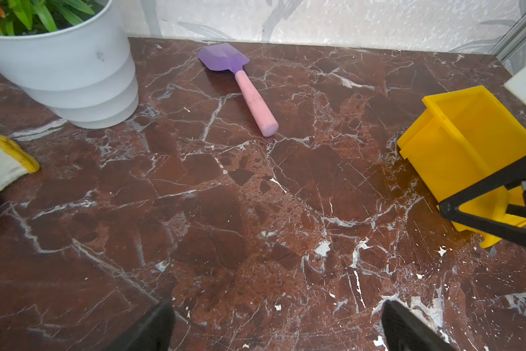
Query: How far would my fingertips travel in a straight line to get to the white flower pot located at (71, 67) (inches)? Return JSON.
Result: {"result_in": 10.5}
